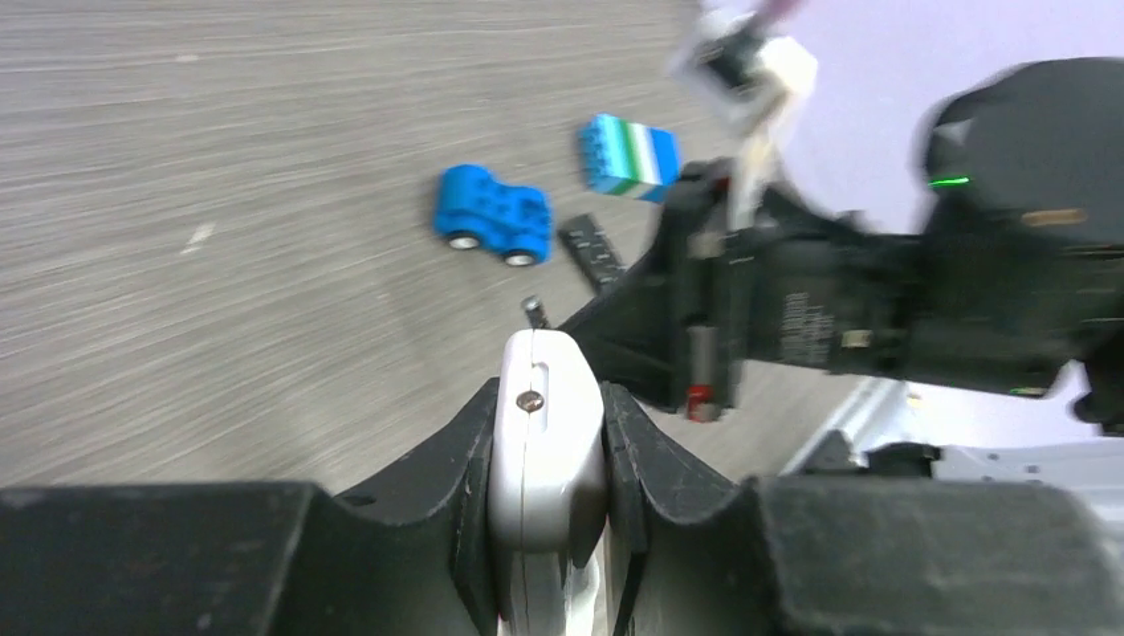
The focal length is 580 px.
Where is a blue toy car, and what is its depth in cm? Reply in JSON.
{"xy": [493, 215], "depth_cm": 42.0}
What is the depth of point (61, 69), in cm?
32.2
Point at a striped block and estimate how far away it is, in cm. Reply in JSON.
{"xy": [630, 151], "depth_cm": 53.6}
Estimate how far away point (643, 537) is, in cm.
6.5
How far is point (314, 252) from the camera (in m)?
0.375
